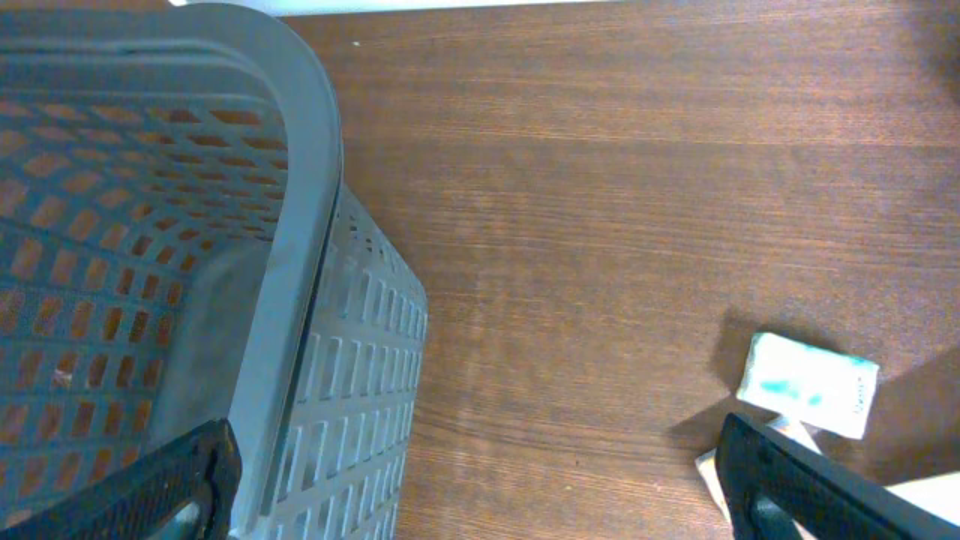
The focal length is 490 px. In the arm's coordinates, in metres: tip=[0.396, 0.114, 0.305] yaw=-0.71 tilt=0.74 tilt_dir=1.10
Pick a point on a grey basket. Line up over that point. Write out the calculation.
Grey basket: pixel (182, 210)
Spot straight below the gripper: (561, 410)
Error right in the image ≈ -0.284 m
Error up in the image ≈ 0.150 m
Image right, in the arm's axes = (cos(yaw), sin(yaw)) = (cos(-0.71), sin(-0.71)) = (0.758, -0.652)
Image up, in the arm's axes = (-sin(yaw), cos(yaw)) = (0.652, 0.758)
Move = error right · image right + error up · image up = -0.284 · (0.758, -0.652) + 0.150 · (0.652, 0.758) = (-0.117, 0.299) m
New position = tip + move = (0.396, 0.114) + (-0.117, 0.299) = (0.279, 0.413) m
Length of the move = √((-0.117)² + 0.299²) = 0.321 m
Lined up to begin with (within 0.02 m)? 0.321 ≥ 0.02, so no
